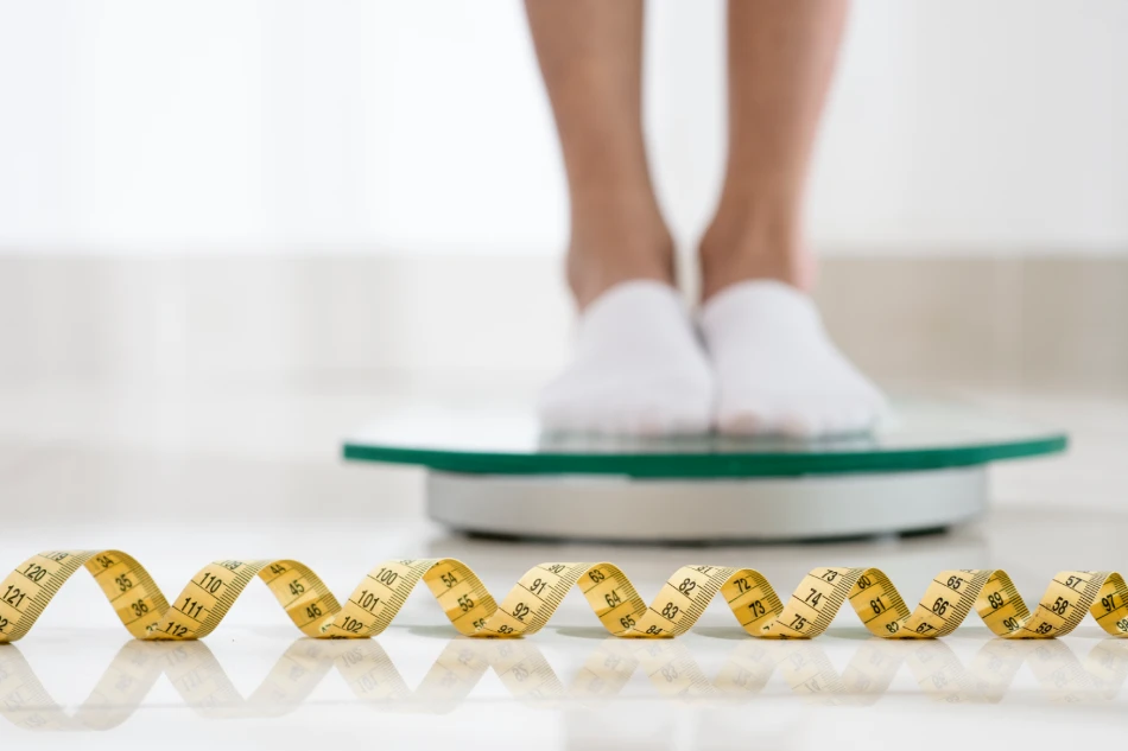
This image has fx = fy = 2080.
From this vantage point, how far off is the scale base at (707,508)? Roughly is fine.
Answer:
0.93 metres or so.
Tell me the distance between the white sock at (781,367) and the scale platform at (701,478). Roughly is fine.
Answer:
That's roughly 0.10 metres.
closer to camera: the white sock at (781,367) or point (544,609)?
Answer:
Point (544,609) is nearer the lens.
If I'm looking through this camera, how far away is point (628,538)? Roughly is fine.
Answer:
About 0.94 metres from the camera.
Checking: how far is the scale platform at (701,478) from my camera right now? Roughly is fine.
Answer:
The scale platform at (701,478) sits about 0.93 metres away.
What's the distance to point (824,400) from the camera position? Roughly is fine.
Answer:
Close to 0.99 metres.
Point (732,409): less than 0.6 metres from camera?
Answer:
no
